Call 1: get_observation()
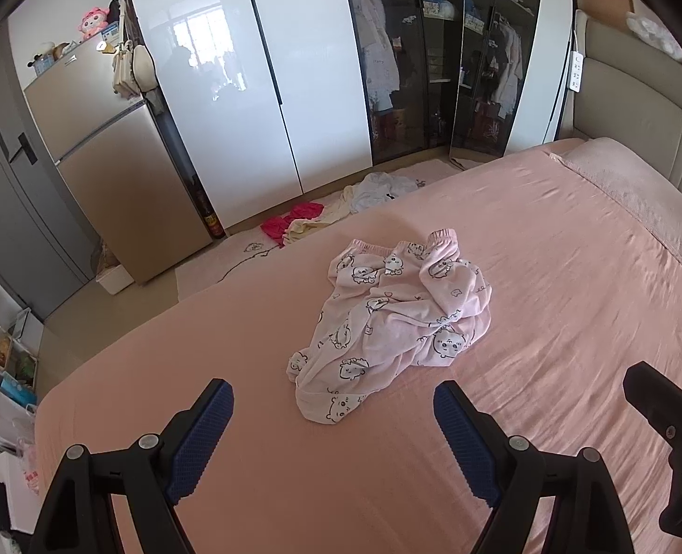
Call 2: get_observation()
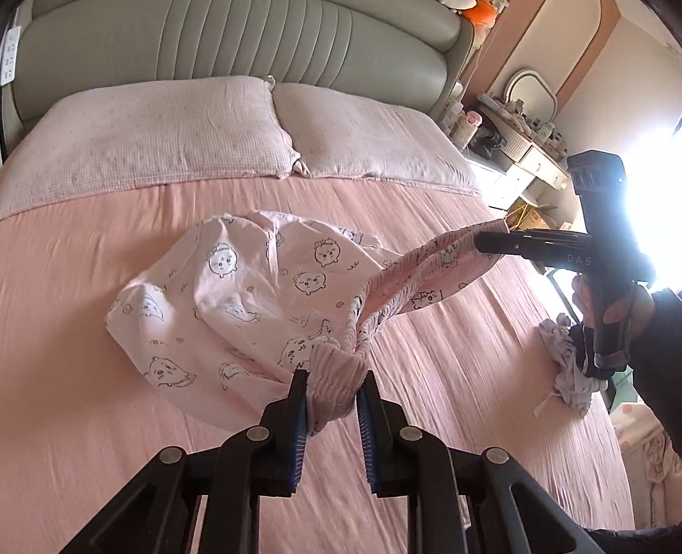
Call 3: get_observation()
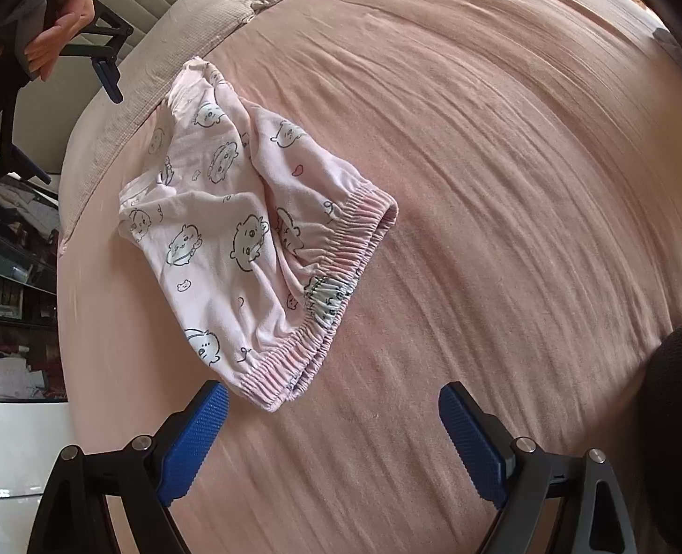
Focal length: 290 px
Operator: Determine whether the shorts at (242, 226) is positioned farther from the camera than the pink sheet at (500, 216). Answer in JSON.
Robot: {"answer": true}
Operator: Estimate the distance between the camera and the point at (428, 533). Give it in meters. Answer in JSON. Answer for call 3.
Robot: {"answer_m": 0.123}
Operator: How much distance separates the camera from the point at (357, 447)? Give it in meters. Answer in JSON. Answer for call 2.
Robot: {"answer_m": 0.292}
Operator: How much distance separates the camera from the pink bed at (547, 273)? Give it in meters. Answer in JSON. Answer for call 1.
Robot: {"answer_m": 0.393}
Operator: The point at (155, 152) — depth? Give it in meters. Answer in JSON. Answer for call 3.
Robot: {"answer_m": 0.295}
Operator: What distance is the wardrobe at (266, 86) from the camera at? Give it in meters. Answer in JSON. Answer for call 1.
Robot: {"answer_m": 0.982}
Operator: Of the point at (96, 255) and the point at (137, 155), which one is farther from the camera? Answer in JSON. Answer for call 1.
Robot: {"answer": "point at (96, 255)"}
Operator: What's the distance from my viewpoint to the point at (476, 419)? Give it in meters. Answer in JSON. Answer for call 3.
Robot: {"answer_m": 0.077}
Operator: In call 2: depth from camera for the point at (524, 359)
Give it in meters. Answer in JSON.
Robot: {"answer_m": 0.492}
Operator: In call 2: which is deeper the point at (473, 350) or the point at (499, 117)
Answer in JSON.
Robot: {"answer": "point at (499, 117)"}
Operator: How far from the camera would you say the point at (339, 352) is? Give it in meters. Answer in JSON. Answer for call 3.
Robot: {"answer_m": 0.171}
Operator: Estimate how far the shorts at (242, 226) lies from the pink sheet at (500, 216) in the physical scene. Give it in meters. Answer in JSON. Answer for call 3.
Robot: {"answer_m": 0.167}
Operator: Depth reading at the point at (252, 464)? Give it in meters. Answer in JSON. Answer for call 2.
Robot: {"answer_m": 0.062}
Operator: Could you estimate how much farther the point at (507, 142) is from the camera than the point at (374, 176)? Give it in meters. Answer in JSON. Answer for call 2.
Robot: {"answer_m": 0.465}
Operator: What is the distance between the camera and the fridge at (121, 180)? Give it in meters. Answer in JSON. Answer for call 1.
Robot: {"answer_m": 0.899}
